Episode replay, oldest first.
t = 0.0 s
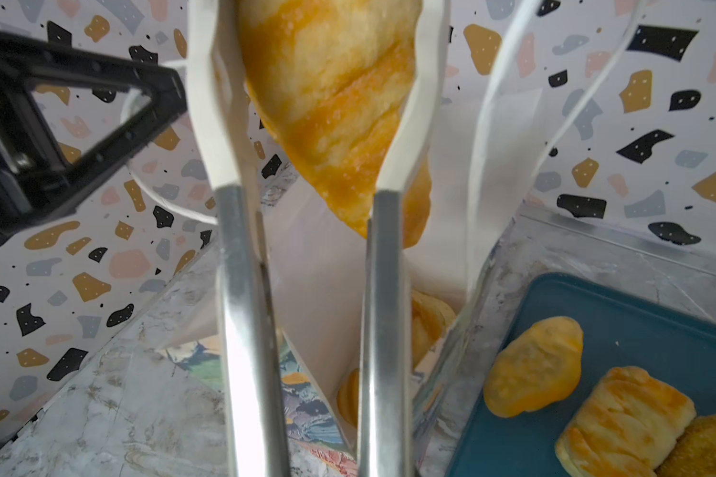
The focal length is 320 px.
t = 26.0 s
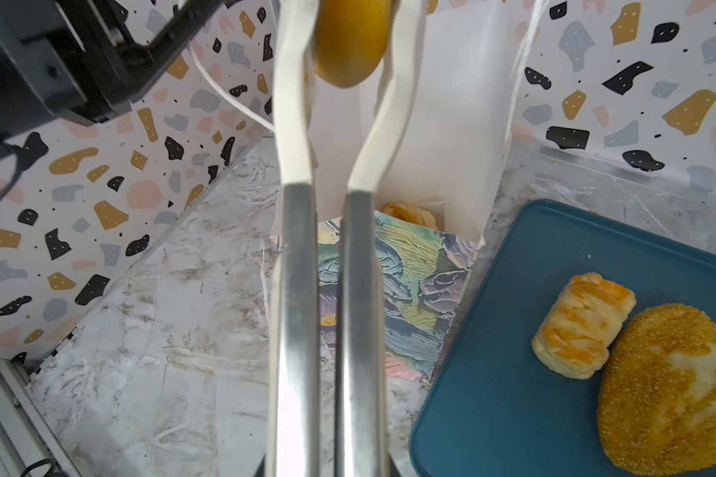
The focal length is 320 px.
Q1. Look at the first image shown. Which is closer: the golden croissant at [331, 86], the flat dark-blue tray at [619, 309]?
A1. the golden croissant

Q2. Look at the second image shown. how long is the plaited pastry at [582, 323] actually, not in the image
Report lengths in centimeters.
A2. 11.0cm

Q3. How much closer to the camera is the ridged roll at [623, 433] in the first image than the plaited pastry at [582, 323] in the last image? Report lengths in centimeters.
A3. 6.6cm

